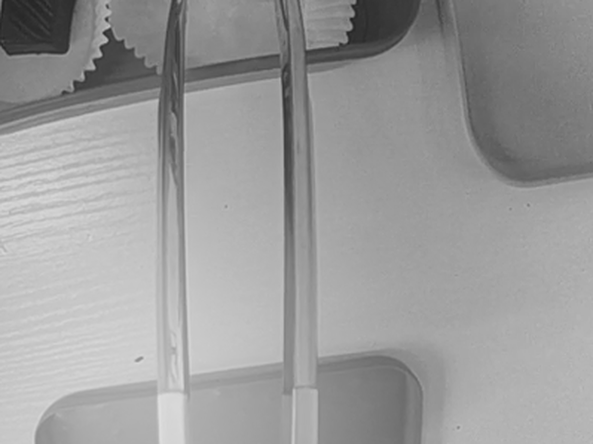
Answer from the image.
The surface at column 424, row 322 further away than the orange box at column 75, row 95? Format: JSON {"estimate": true}
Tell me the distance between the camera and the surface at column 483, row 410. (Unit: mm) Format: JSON {"estimate_mm": 252}
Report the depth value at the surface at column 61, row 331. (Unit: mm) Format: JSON {"estimate_mm": 200}
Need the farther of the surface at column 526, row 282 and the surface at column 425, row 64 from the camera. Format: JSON {"estimate": "surface at column 526, row 282"}
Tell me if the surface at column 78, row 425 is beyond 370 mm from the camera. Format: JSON {"estimate": false}
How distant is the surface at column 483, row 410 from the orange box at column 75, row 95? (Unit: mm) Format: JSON {"estimate_mm": 246}
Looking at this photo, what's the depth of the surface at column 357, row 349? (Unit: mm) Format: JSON {"estimate_mm": 228}
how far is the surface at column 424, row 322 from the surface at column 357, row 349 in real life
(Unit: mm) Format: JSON {"estimate_mm": 34}
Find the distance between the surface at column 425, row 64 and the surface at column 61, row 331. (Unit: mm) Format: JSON {"estimate_mm": 194}
